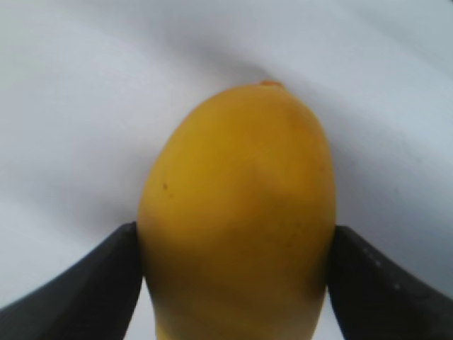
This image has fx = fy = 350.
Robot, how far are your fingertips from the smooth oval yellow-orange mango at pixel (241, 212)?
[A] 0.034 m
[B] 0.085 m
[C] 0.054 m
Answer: [A]
